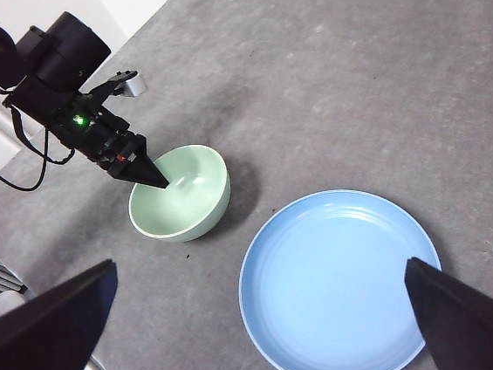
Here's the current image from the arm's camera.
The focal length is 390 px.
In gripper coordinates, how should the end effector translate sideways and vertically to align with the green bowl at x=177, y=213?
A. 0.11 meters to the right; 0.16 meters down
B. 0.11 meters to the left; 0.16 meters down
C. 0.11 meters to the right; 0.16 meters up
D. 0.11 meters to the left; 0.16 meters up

B

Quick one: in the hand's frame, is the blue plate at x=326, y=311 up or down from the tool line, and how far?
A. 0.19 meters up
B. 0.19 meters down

B

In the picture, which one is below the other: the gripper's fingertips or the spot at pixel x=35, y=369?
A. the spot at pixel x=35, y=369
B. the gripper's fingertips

A

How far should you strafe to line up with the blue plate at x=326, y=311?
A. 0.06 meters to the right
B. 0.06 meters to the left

A

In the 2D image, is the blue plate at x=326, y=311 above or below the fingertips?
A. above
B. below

B

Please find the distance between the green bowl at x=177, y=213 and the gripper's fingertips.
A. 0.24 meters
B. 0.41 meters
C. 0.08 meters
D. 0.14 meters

B

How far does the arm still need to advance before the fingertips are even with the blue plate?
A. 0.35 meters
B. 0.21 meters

B

